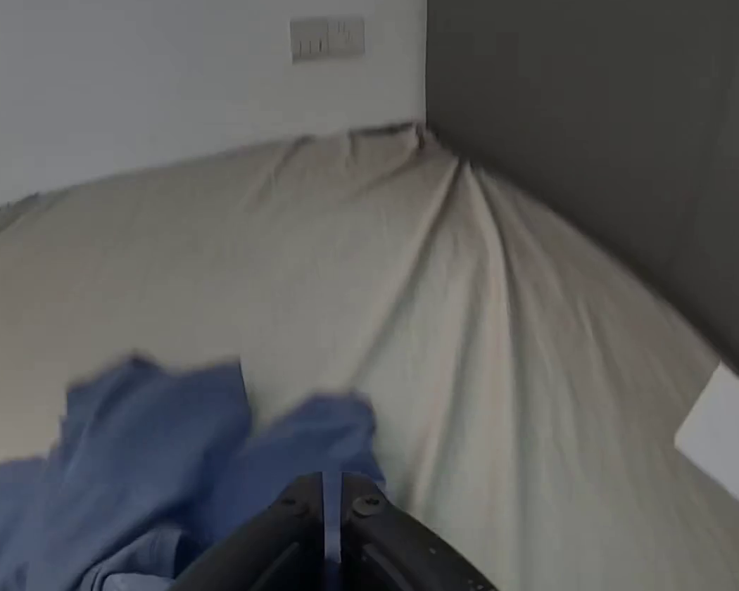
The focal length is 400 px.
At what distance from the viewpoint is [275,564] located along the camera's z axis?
63 mm

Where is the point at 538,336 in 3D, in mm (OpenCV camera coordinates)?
(183, 44, 408)

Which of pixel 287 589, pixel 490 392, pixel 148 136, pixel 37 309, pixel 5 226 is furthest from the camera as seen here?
pixel 148 136

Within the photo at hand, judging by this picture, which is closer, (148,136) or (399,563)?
(399,563)

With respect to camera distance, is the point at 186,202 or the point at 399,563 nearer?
the point at 399,563

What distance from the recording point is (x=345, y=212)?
61.8cm

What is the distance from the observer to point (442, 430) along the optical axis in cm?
31.7

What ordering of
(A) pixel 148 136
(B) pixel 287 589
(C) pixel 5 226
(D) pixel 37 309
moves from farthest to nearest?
(A) pixel 148 136
(C) pixel 5 226
(D) pixel 37 309
(B) pixel 287 589

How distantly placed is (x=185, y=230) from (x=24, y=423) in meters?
0.376

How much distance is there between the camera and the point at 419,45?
883 mm

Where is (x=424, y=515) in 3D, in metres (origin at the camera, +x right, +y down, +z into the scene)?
(0.042, 0.159, 0.260)

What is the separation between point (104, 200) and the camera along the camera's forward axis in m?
0.681

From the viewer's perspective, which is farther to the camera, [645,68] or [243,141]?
[243,141]

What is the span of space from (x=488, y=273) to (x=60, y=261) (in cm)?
64.5

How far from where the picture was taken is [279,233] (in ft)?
1.854

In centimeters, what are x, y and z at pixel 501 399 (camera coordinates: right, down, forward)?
(12.0, 9.3, 34.1)

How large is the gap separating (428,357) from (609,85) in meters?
0.441

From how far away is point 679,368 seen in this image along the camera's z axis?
1.213ft

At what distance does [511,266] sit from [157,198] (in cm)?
62.9

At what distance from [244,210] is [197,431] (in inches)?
17.42

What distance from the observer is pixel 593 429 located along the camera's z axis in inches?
12.44

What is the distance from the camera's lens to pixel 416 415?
0.330 meters

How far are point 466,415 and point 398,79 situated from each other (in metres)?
0.884
